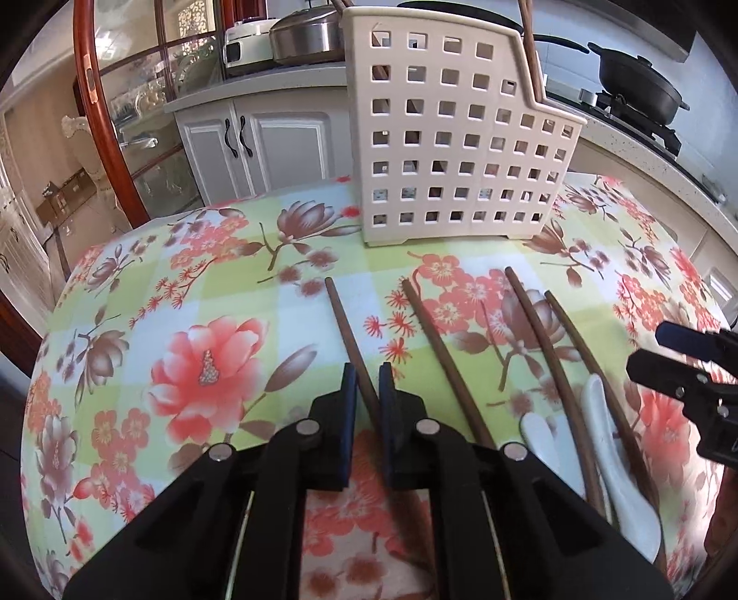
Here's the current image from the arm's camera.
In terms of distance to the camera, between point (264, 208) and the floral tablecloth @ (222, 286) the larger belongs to point (264, 208).
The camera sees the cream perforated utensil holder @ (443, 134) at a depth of 0.128 meters.
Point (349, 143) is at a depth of 0.526 meters.
